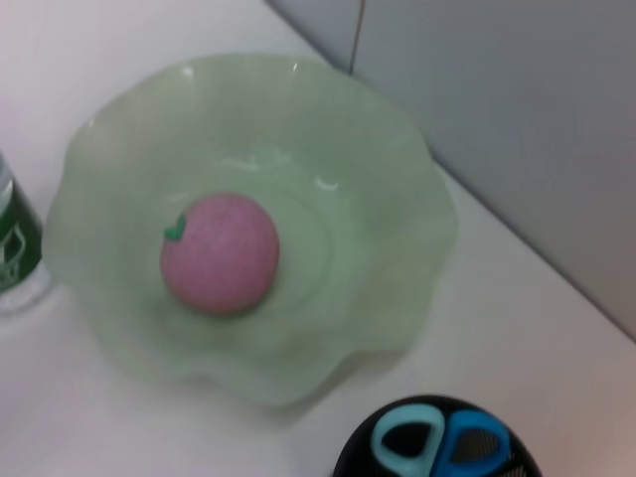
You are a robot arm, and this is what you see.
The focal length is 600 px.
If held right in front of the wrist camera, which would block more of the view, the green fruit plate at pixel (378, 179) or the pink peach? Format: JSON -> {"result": "the green fruit plate"}
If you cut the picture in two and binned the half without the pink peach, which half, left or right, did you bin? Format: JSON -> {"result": "right"}
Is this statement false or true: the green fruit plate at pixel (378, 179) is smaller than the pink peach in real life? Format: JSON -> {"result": "false"}
